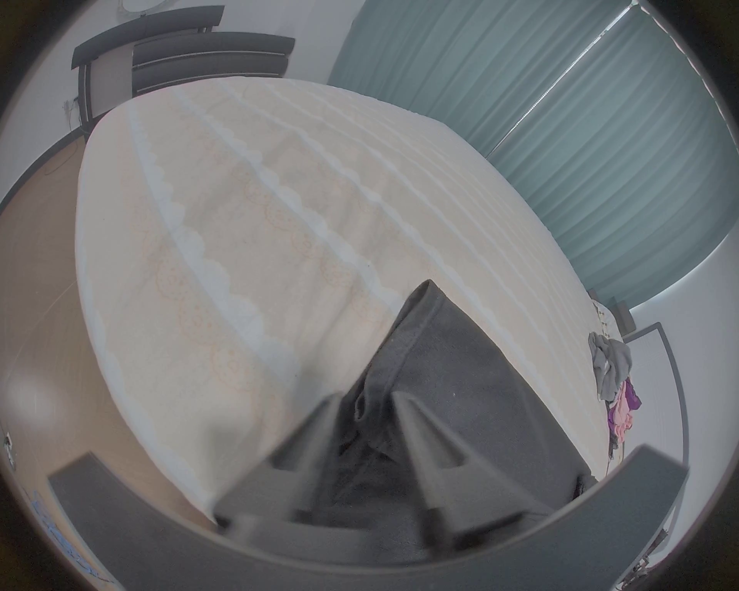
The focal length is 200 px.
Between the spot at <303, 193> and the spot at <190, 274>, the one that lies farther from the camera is the spot at <303, 193>.
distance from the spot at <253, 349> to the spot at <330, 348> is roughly 40 millimeters
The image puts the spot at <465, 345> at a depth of 156 millimeters.
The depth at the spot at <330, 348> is 105 millimeters.
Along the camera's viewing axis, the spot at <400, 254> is 162 millimeters out.
